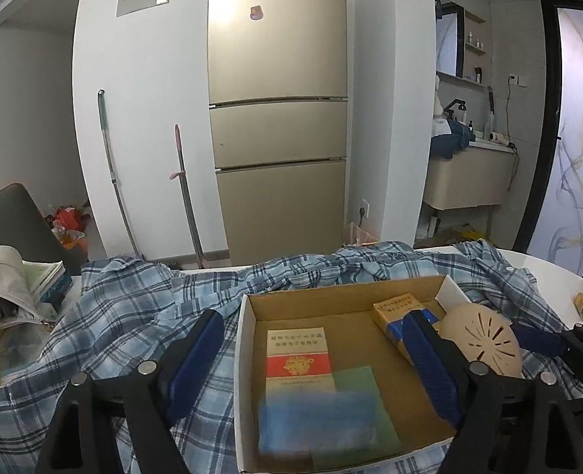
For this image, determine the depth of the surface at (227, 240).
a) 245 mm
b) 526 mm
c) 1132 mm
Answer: c)
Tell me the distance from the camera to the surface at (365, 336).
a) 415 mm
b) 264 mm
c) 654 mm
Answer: b)
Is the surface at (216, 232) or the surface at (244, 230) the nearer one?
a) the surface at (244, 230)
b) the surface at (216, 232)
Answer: a)
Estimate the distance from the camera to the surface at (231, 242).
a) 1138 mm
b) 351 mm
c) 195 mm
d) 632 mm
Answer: a)
